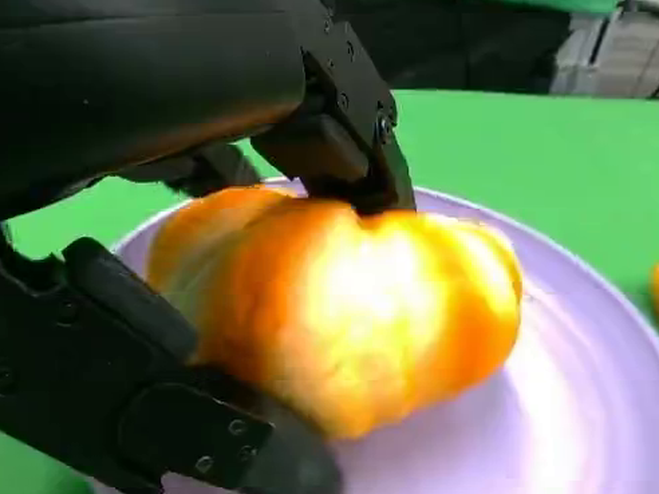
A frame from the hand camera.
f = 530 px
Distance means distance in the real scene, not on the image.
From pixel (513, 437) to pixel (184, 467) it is 11.3 cm.
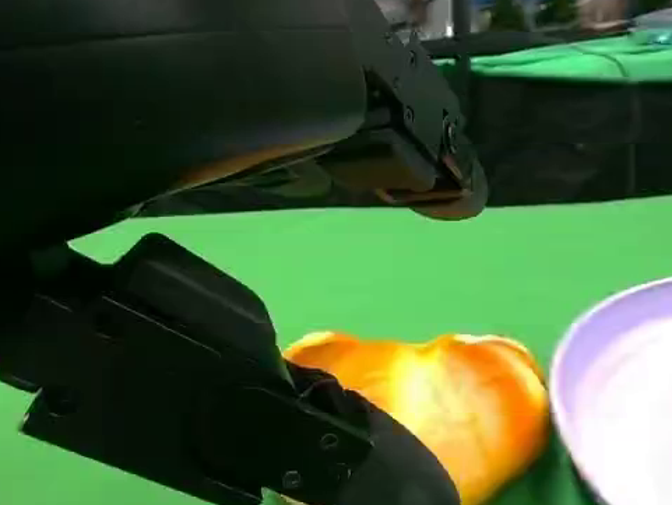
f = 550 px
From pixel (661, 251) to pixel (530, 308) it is 11.2 cm.
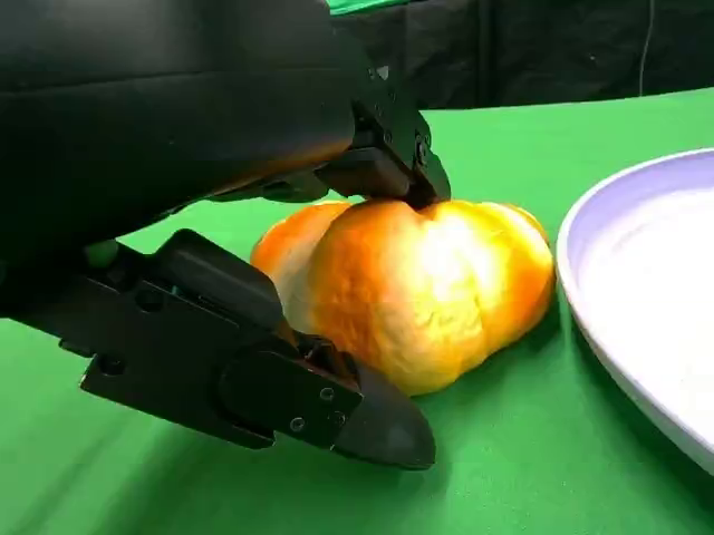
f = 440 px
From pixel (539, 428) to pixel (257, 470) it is 7.5 cm.
